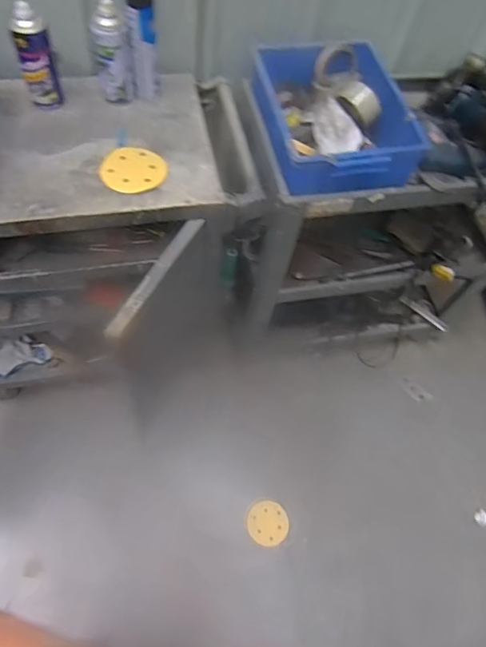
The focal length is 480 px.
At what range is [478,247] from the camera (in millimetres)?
1361

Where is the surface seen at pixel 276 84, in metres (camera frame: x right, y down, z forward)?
(0.072, -0.518, 1.043)

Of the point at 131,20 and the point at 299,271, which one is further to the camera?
the point at 299,271

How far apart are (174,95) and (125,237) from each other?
0.324 metres

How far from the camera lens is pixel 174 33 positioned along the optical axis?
104.1 centimetres

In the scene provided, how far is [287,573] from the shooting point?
1.410 meters

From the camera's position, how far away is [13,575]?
133.0 centimetres

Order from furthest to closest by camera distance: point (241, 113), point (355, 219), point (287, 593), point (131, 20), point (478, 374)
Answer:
1. point (478, 374)
2. point (287, 593)
3. point (355, 219)
4. point (241, 113)
5. point (131, 20)

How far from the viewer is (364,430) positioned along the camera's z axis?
5.255 feet

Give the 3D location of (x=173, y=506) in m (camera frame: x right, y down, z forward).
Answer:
(-0.212, 0.562, 1.478)

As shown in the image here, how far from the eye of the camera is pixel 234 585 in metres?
1.409

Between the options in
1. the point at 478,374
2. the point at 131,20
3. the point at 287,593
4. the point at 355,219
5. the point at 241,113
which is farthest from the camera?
the point at 478,374

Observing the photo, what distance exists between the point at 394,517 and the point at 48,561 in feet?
3.371

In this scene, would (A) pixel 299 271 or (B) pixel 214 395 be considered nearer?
(A) pixel 299 271

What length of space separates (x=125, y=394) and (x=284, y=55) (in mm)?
1009

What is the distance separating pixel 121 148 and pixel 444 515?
4.536ft

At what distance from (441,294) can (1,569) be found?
1.550m

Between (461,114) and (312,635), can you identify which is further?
(312,635)

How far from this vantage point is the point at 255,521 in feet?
4.598

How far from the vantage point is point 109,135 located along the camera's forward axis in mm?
936

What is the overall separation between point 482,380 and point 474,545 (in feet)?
2.152

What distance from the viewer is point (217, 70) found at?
110.7 centimetres

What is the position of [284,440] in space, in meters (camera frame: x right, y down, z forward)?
(0.132, 0.377, 1.552)
